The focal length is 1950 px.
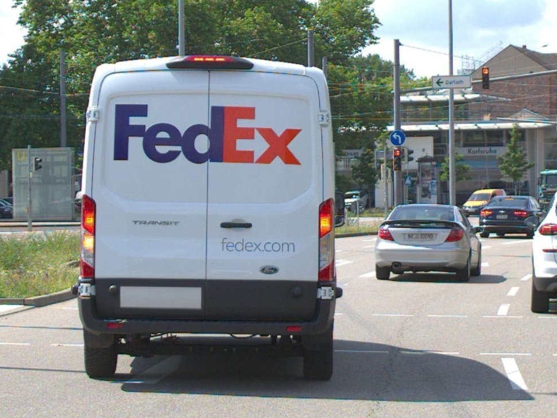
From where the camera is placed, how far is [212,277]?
46.9 ft

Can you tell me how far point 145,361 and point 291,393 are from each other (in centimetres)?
128

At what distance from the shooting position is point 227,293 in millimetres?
14283

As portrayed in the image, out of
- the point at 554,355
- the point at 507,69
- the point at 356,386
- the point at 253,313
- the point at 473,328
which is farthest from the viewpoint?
the point at 507,69

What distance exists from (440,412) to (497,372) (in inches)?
126

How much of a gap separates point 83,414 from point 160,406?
0.70 m

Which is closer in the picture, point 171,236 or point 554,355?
point 171,236

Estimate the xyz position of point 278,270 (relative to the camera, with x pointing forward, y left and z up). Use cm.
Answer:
(1430, 0, -45)

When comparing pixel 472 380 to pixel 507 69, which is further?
pixel 507 69

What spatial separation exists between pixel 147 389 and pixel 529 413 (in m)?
3.12

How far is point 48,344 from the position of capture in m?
19.2

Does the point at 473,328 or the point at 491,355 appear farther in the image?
the point at 473,328

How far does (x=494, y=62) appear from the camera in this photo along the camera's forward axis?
2893 inches

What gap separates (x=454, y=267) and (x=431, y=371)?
17.6m

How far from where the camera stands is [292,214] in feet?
47.2

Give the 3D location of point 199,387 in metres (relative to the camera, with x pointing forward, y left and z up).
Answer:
(15.26, 0.62, -1.38)

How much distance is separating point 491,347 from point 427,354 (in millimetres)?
1083

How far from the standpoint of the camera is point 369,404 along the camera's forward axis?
14230mm

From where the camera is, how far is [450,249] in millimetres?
34179

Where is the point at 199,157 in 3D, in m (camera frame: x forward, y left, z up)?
(14.39, 0.59, 0.38)

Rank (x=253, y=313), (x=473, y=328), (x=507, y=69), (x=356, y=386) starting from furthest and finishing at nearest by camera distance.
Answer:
1. (x=507, y=69)
2. (x=473, y=328)
3. (x=356, y=386)
4. (x=253, y=313)

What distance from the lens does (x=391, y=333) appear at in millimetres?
21507

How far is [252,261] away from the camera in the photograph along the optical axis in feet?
47.1
